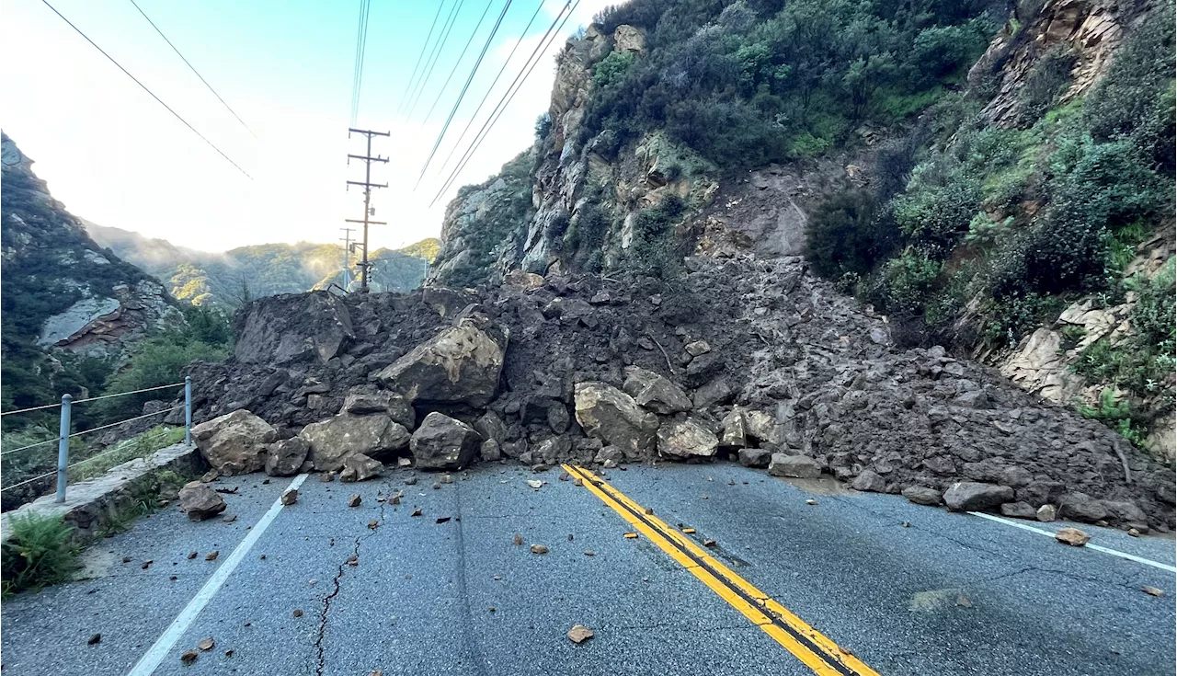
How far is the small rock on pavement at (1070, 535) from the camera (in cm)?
473.8
